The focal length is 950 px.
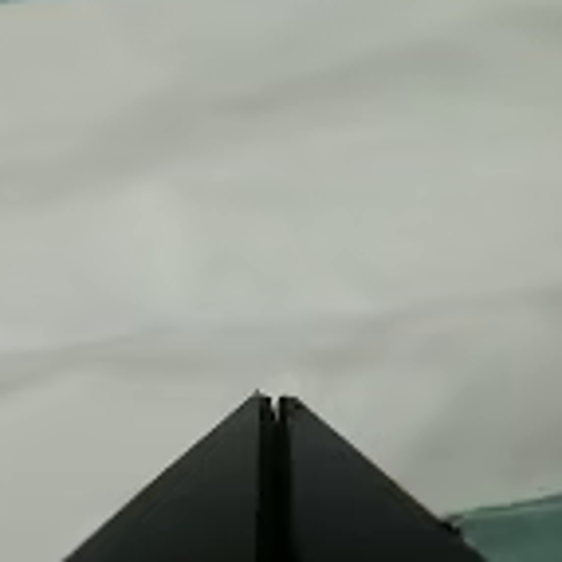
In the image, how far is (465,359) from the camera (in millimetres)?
353

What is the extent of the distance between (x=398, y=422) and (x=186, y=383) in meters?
0.09

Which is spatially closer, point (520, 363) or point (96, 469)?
point (96, 469)

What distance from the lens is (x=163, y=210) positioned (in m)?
0.29

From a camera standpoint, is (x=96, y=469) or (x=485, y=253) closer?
(x=96, y=469)

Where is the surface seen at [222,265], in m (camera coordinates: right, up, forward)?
(-0.019, 0.005, 0.305)

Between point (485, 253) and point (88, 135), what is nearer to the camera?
point (88, 135)

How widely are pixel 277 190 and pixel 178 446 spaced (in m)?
0.09

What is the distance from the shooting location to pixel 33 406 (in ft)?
0.91

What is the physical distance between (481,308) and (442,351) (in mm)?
24

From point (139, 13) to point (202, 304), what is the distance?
92mm

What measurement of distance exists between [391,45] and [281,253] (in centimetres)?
8.6

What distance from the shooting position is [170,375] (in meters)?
0.30

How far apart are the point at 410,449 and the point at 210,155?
13.2cm

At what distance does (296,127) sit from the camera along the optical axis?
0.32 metres

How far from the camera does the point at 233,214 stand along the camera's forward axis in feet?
1.00

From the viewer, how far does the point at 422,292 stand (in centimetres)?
34.7

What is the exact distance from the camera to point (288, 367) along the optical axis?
0.32 meters

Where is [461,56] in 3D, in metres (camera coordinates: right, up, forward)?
(0.067, 0.084, 0.351)

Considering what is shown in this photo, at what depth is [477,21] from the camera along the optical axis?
35.5cm

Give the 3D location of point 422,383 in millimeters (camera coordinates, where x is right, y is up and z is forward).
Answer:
(52, -38, 347)
